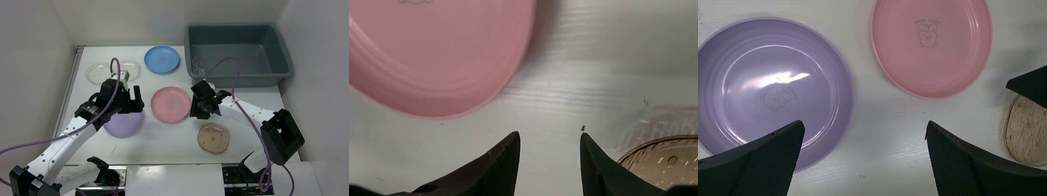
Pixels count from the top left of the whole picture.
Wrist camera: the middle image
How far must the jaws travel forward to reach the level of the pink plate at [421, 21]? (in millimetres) 94 millimetres forward.
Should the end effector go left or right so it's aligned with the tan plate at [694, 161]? Hmm, right.
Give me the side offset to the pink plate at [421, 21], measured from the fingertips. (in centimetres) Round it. Best guess: 10 centimetres to the left.
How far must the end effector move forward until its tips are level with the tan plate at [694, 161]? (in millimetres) Approx. 11 millimetres.
